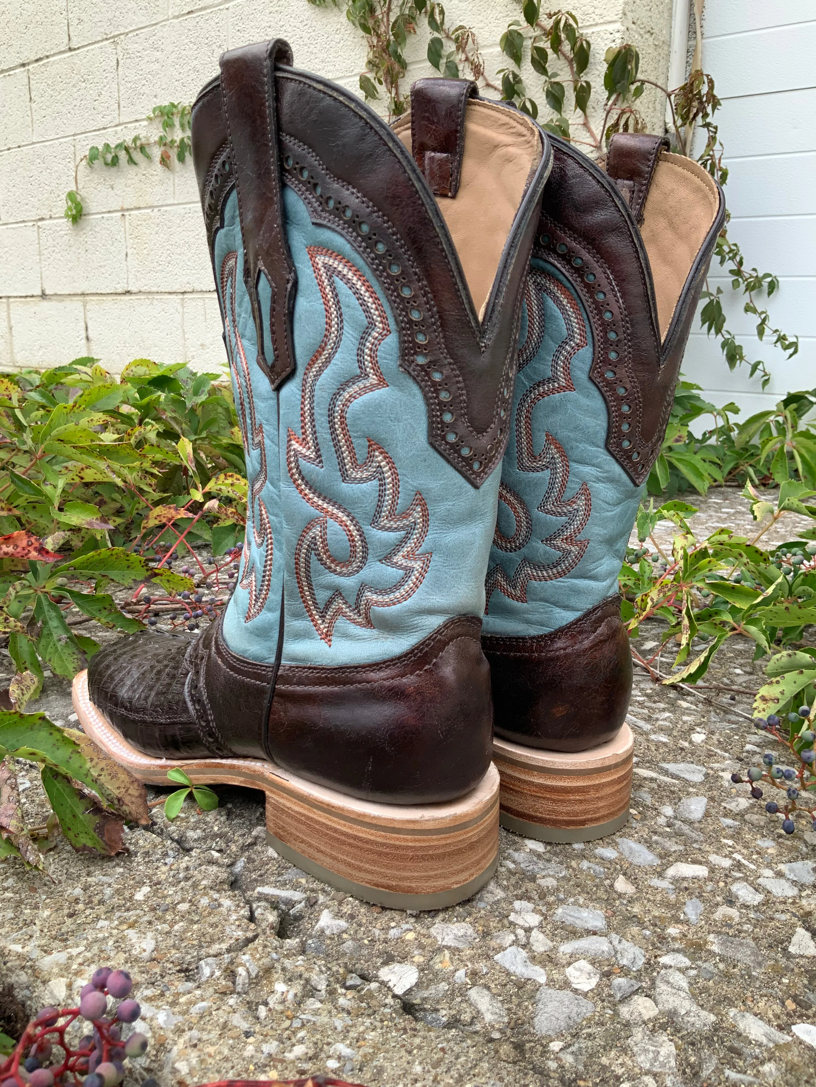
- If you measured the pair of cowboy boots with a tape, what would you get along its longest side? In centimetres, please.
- Looks like 34.0 centimeters.
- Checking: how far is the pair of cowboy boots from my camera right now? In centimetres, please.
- It's 48.0 centimeters away.
